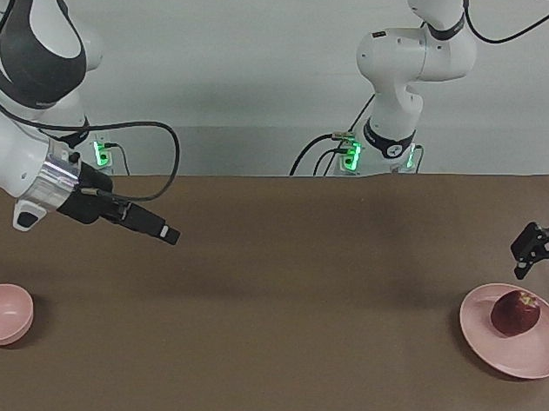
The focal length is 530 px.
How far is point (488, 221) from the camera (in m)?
1.162
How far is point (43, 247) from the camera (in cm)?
110.9
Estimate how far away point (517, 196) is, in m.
1.208
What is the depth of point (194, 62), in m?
1.728
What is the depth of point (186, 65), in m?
1.730
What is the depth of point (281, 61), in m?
1.725
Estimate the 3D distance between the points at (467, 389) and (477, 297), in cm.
19.5
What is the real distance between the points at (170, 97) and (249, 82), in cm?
27.3
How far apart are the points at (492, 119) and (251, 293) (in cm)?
141.0
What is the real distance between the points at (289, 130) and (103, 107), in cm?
66.8
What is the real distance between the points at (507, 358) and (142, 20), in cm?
134.4
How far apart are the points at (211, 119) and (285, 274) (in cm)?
101.2
